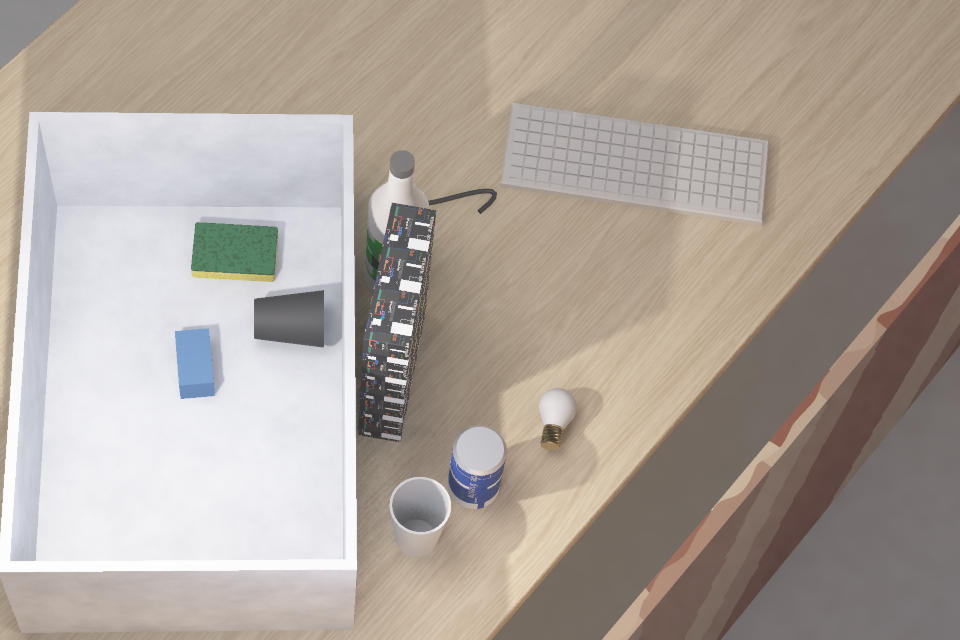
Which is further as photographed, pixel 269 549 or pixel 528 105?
pixel 528 105

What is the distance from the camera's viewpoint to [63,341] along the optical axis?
2780mm

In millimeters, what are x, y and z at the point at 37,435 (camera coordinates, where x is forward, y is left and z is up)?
(2664, 545, -142)

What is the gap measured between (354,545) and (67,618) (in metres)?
0.377

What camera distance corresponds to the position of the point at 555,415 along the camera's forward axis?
8.993ft

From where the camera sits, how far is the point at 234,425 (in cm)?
274.6

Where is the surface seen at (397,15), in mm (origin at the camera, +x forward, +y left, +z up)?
(3041, 116, 428)

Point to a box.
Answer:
[395,321]

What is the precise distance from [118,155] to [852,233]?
1.556 m

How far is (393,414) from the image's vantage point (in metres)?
2.679

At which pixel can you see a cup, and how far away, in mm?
(291, 318), 2745 mm

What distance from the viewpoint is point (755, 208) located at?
2.924 meters

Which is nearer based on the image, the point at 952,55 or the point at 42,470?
the point at 42,470

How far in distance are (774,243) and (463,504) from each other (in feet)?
1.890

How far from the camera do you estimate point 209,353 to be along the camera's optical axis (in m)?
2.742

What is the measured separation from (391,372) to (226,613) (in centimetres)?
34.7

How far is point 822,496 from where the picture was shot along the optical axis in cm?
329.7

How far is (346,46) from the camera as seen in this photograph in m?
3.012

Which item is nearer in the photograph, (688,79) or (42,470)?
(42,470)
